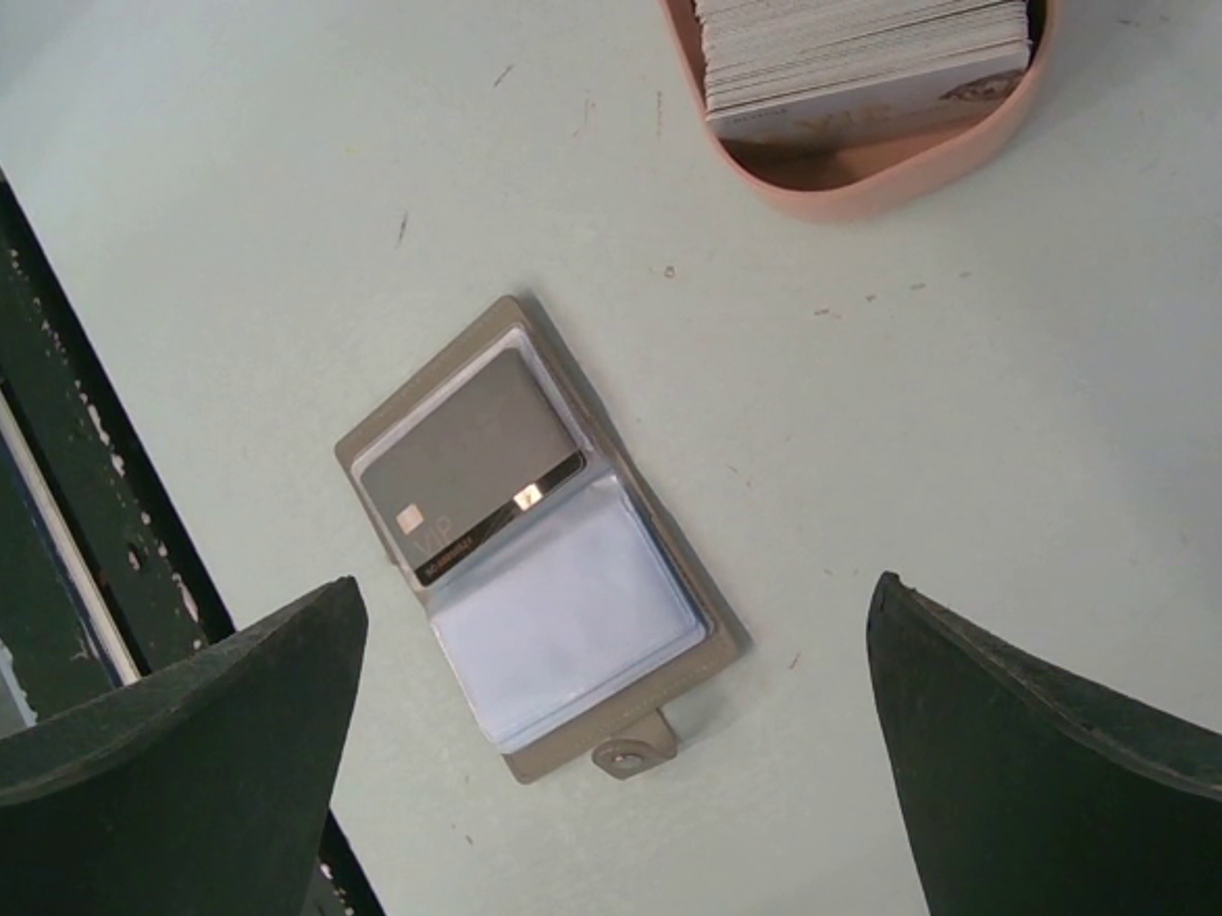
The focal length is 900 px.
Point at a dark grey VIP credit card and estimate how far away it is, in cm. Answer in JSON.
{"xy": [488, 452], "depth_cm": 33.7}
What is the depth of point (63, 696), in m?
0.432
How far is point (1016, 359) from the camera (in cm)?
28.4
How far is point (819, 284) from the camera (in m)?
0.305
